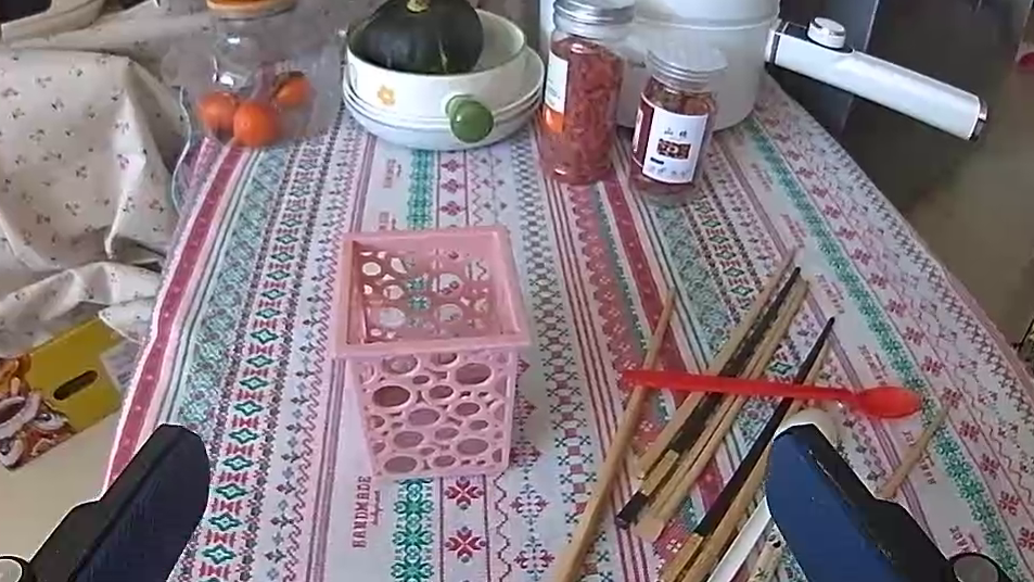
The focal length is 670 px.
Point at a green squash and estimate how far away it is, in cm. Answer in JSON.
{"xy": [423, 34], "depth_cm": 50.7}
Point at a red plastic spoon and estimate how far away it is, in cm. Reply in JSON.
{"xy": [881, 401], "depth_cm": 34.4}
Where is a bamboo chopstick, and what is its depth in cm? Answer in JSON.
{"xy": [567, 568], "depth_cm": 26.9}
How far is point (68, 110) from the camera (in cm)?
51.4
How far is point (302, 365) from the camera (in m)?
0.37
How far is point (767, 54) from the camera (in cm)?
54.3
